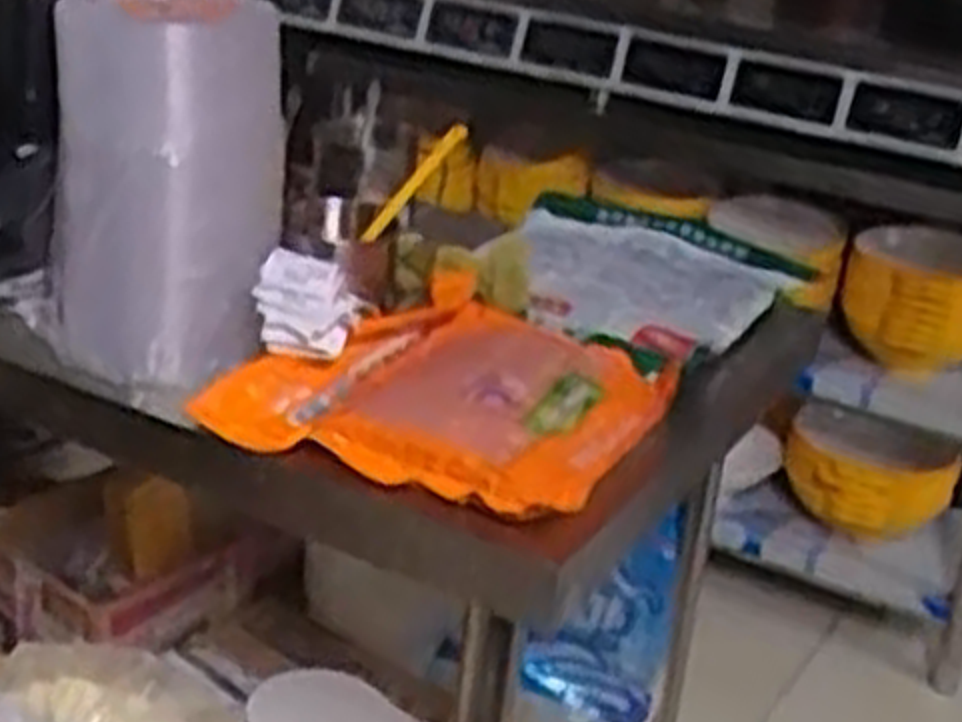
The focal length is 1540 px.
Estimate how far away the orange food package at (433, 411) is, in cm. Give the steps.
Opposite edges: (187, 411), (680, 368)
True size: about 39.9 cm
Size in the image = sqrt((680 - 187)^2 + (411 - 368)^2) = 495 px
Distance = focal length * true size / size in the image = 1540 * 39.9 / 495 = 124.1 cm
